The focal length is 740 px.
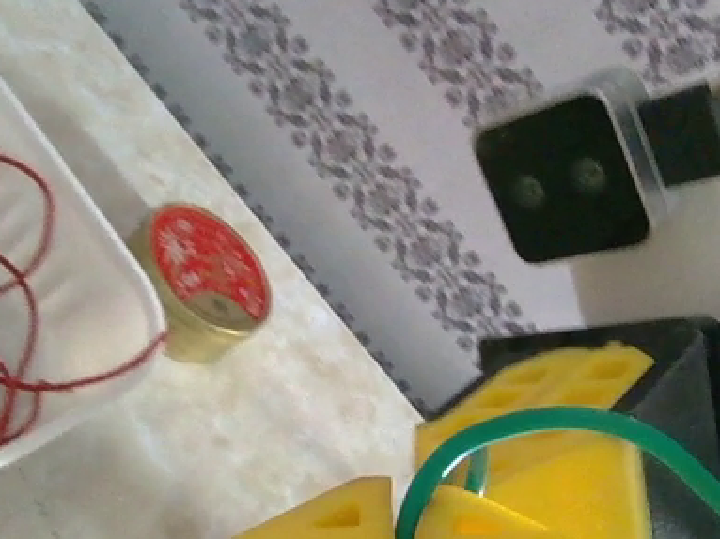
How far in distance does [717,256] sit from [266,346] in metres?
0.384

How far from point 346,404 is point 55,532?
0.842 feet

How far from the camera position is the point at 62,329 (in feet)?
1.247

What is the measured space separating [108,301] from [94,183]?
0.487 ft

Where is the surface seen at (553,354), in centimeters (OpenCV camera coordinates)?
(4.6, 2.0, 17.3)

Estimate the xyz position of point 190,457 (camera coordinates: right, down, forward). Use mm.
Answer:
(-93, 104, 417)

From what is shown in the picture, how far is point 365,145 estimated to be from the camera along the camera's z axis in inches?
25.44

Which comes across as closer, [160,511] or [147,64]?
[160,511]

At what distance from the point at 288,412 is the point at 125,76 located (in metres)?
0.299

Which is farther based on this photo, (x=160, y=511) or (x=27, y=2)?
(x=27, y=2)

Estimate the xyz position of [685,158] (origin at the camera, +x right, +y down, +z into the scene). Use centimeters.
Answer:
(7.8, -2.7, 17.3)

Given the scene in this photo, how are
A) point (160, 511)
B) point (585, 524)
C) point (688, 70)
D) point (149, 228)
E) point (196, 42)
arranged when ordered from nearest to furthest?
1. point (585, 524)
2. point (160, 511)
3. point (149, 228)
4. point (688, 70)
5. point (196, 42)

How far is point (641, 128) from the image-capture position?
0.174 meters

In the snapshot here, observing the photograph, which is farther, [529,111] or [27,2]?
[27,2]

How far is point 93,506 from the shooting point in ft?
1.166

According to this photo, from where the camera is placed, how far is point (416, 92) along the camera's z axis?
0.618 metres

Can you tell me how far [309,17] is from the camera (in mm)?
625

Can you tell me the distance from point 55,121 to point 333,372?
0.868 feet

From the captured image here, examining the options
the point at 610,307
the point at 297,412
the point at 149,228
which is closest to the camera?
the point at 610,307

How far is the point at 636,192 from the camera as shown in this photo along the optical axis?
174 mm

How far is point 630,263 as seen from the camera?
19.0 cm

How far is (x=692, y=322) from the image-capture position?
0.167 m

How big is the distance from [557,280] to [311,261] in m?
0.225
